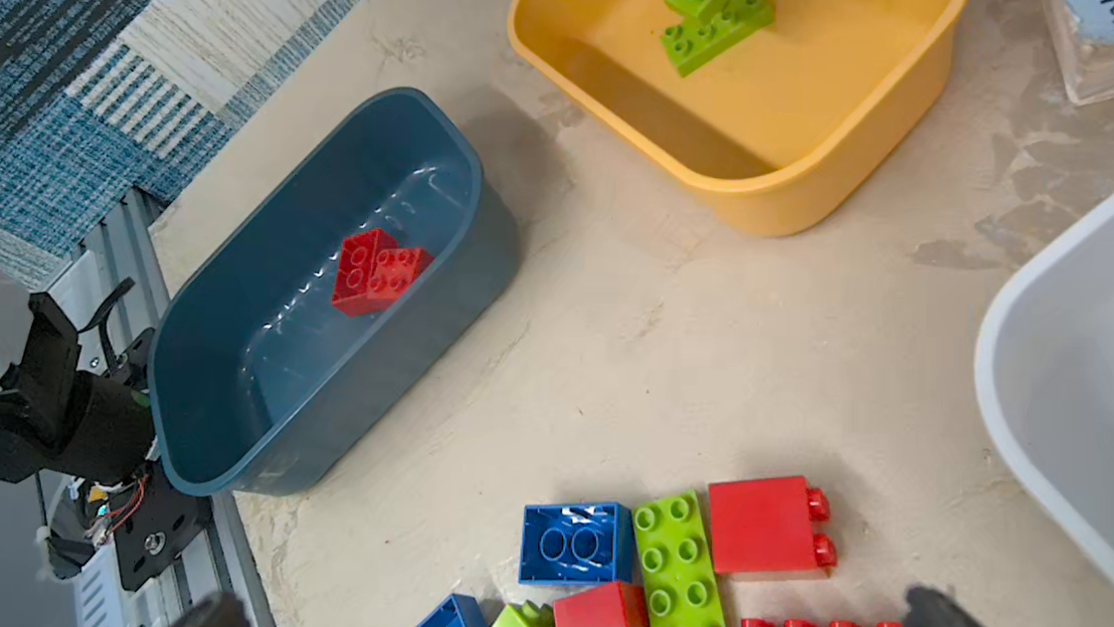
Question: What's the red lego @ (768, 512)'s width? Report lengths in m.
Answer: 0.040m

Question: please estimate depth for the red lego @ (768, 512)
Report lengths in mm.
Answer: 268mm

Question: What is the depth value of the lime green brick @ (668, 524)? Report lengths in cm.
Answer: 30.2cm

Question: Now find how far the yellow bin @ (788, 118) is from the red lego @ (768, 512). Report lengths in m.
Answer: 0.208m

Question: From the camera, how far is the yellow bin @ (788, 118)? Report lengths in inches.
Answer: 15.0in

